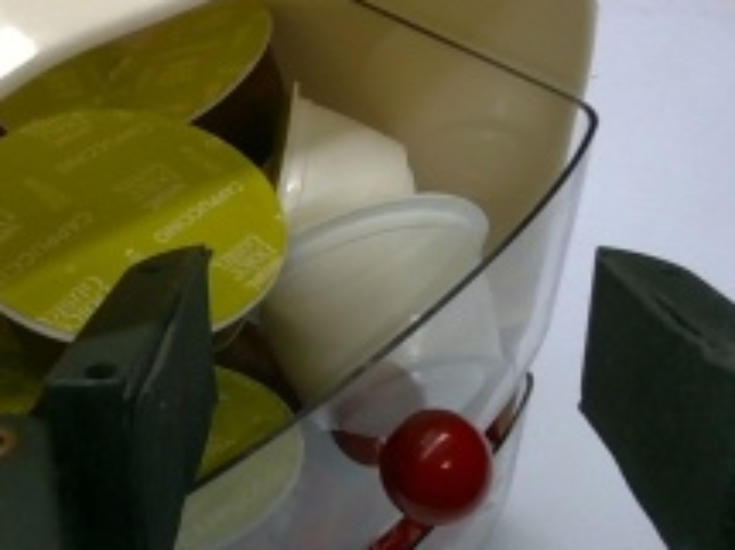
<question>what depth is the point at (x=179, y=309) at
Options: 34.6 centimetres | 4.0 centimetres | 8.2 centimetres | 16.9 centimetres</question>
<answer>8.2 centimetres</answer>
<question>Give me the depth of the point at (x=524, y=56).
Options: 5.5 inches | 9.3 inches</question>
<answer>5.5 inches</answer>
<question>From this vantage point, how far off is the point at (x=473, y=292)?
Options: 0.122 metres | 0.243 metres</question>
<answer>0.122 metres</answer>
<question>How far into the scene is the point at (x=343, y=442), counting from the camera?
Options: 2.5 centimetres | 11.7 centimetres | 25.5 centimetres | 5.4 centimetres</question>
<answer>11.7 centimetres</answer>
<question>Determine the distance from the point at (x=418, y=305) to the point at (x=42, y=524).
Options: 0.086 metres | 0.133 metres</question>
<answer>0.086 metres</answer>
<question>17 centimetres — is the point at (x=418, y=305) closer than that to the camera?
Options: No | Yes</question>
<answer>Yes</answer>
